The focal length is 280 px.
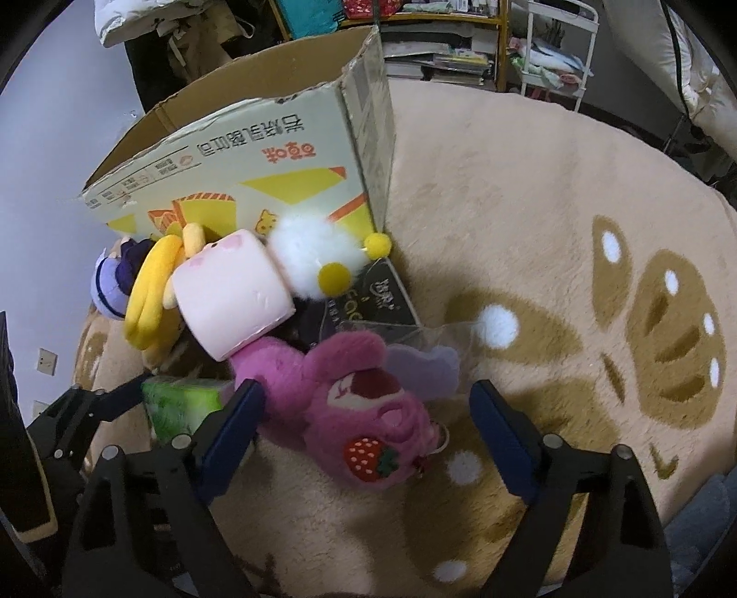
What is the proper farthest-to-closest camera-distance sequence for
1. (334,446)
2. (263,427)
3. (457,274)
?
(457,274) → (263,427) → (334,446)

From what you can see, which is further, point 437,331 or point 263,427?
point 437,331

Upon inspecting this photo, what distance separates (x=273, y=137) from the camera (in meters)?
0.107

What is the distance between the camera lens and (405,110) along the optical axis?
25.6cm

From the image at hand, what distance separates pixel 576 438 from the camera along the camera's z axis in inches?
4.82

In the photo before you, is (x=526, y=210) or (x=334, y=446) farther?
(x=526, y=210)

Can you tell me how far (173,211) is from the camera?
0.512 feet

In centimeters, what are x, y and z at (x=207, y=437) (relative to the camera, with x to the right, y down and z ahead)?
(-5.1, 4.2, 7.4)

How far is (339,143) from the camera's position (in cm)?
10.9

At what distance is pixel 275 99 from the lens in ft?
0.290

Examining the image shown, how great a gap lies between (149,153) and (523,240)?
9.71 inches

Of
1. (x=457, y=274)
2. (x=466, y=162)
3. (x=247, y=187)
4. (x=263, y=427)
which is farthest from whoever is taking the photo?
(x=466, y=162)

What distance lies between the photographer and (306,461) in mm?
151

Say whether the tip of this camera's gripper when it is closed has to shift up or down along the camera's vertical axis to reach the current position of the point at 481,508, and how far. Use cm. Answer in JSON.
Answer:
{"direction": "down", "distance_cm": 7.9}

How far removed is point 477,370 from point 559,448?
3.49 inches

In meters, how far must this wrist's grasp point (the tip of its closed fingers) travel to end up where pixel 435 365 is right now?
0.033

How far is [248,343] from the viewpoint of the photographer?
133mm

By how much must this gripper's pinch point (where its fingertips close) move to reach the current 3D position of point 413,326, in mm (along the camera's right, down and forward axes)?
(22, -26, 11)

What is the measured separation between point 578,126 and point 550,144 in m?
0.089

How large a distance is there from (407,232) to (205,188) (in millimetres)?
136

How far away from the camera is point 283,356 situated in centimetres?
12.4

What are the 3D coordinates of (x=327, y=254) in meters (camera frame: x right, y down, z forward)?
(-0.020, -0.026, 0.143)

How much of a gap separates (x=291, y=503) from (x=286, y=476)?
19mm

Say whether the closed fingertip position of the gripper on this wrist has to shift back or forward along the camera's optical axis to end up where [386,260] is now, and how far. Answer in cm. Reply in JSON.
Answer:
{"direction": "forward", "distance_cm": 3.2}

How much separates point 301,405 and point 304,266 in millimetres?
67

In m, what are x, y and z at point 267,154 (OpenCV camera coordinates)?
(-0.048, -0.073, 0.117)
